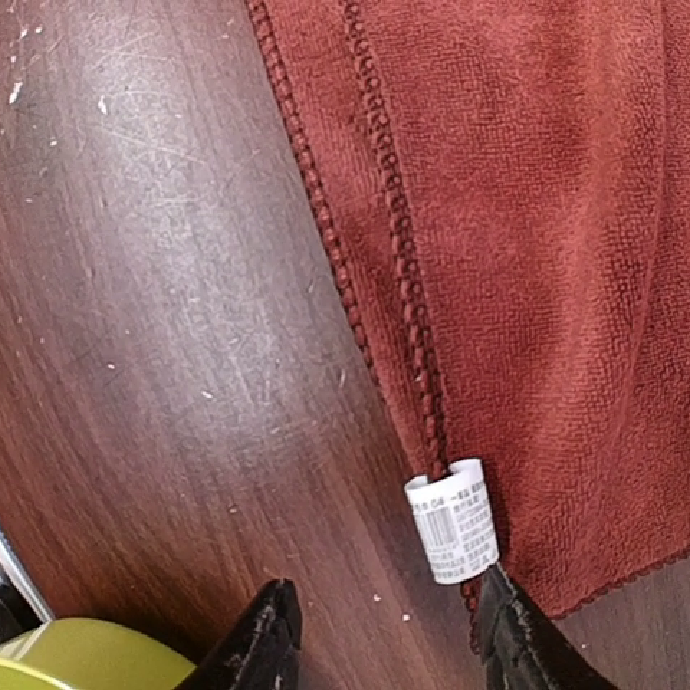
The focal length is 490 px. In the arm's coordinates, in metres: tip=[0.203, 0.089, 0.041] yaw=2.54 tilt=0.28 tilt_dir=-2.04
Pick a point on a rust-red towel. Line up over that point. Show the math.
Rust-red towel: pixel (565, 190)
Spot straight below the gripper: (394, 524)
Error right in the image ≈ 0.043 m
Error up in the image ≈ 0.087 m
Image right, in the arm's axes = (cos(yaw), sin(yaw)) = (cos(2.54), sin(2.54)) = (-0.824, 0.566)
Image up, in the arm's axes = (-sin(yaw), cos(yaw)) = (-0.566, -0.824)
Move = error right × image right + error up × image up = 0.043 × (-0.824, 0.566) + 0.087 × (-0.566, -0.824) = (-0.085, -0.047) m
Target = tip + move = (0.203, 0.089) + (-0.085, -0.047) = (0.118, 0.042) m
Length of the move = √((-0.085)² + (-0.047)²) = 0.097 m
Lined up already (within 0.02 m)? 0.097 ≥ 0.02, so no
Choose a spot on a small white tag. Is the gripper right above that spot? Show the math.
Small white tag: pixel (453, 518)
Spot straight below the gripper: (394, 524)
Error right in the image ≈ 0.014 m
Error up in the image ≈ 0.013 m
Image right, in the arm's axes = (cos(yaw), sin(yaw)) = (cos(2.54), sin(2.54)) = (-0.824, 0.566)
Image up, in the arm's axes = (-sin(yaw), cos(yaw)) = (-0.566, -0.824)
Move = error right × image right + error up × image up = 0.014 × (-0.824, 0.566) + 0.013 × (-0.566, -0.824) = (-0.019, -0.003) m
Target = tip + move = (0.203, 0.089) + (-0.019, -0.003) = (0.184, 0.086) m
Length of the move = √((-0.019)² + (-0.003)²) = 0.019 m
Lined up (within 0.02 m)? 0.019 < 0.02, so yes
